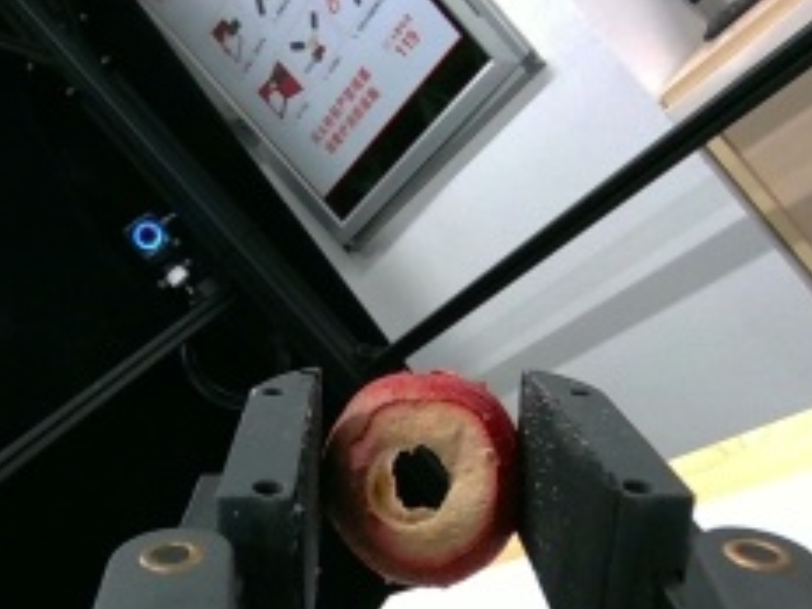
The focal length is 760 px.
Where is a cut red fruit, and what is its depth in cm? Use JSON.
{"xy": [453, 453], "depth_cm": 10.7}
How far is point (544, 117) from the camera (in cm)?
146.7
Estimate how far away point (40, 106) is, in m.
1.58
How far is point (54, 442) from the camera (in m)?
1.35
